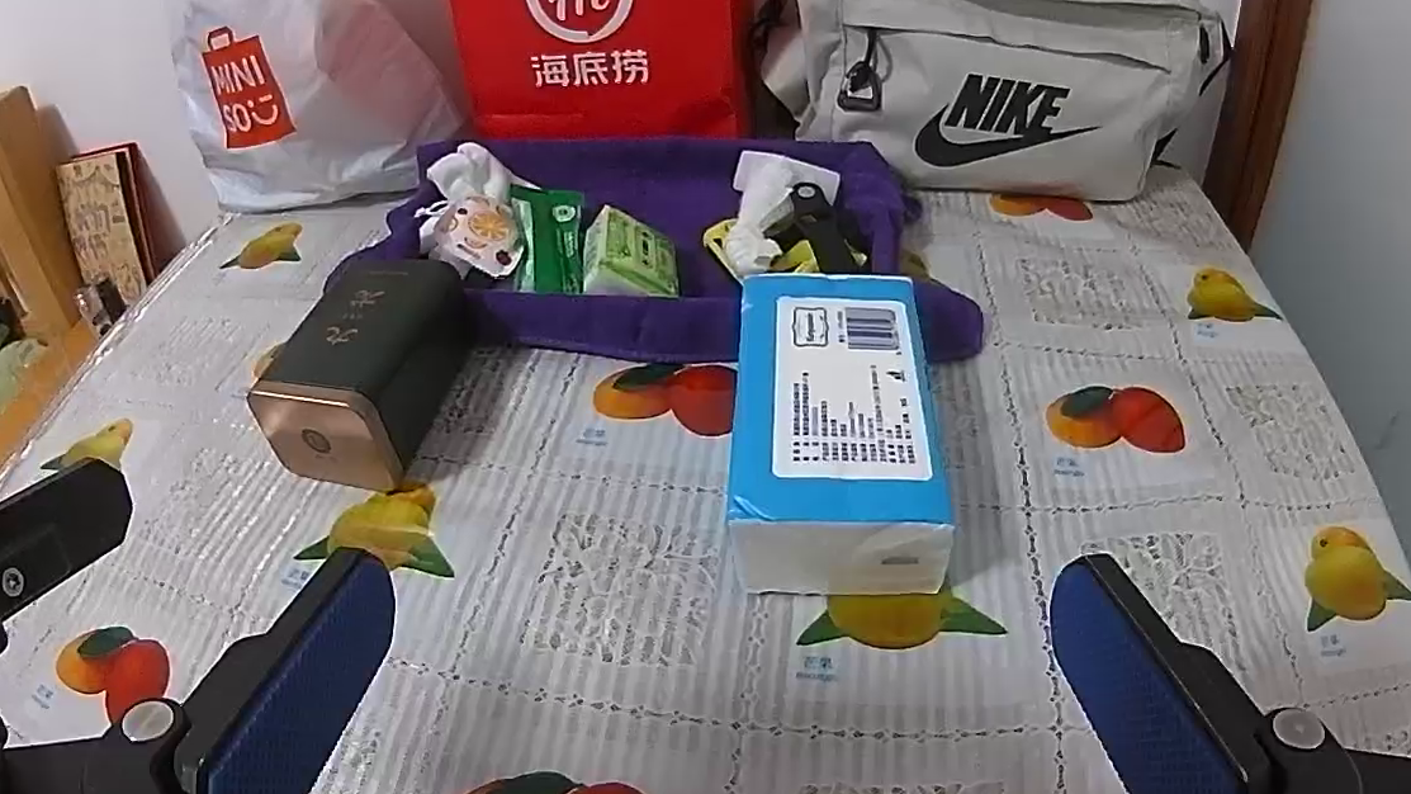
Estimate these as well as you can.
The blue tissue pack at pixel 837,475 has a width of 9 cm.
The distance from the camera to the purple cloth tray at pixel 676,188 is 59 cm.
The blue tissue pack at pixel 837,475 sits 30 cm from the camera.
